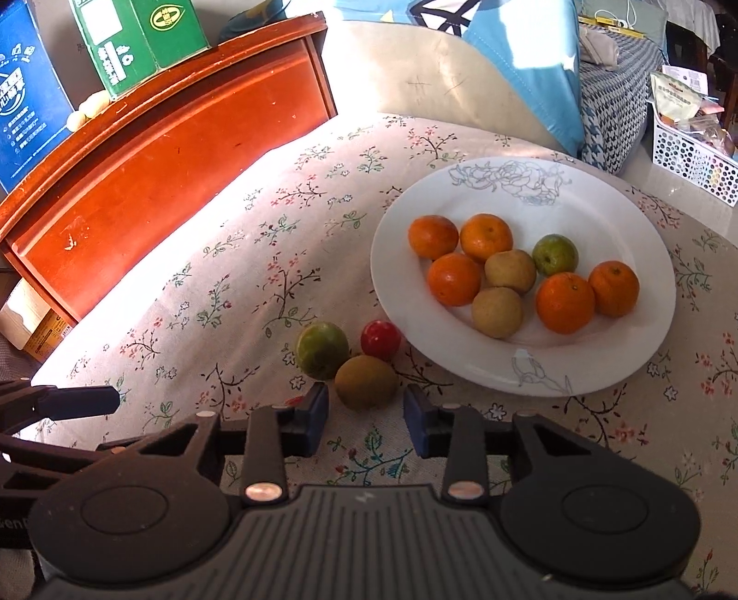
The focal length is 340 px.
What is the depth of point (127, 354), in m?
0.244
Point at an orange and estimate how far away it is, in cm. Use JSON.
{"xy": [565, 298], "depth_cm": 15.0}
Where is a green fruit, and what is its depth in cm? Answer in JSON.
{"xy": [321, 349], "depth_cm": 17.5}
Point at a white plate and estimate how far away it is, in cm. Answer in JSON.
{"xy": [539, 196], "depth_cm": 22.8}
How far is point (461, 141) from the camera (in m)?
0.298
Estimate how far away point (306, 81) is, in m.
0.376
